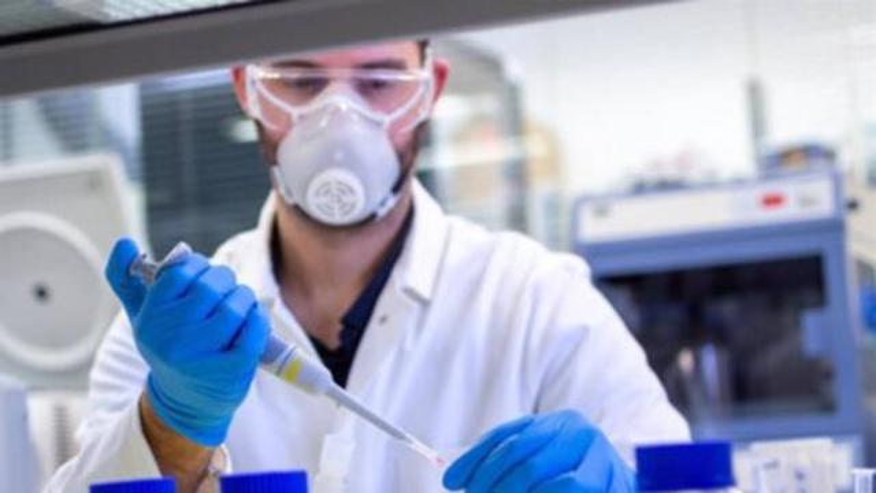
Longest side of the clear goggle lens — how long? 0.15 meters
What does the blue nitrile glove at (193, 340) measure across? 0.09 meters
The length of the pipette is what? 0.26 meters
If I drew a straight line from the lab coat lapel at (401, 293) to the pipette at (293, 363), how long would it be? 0.41 meters
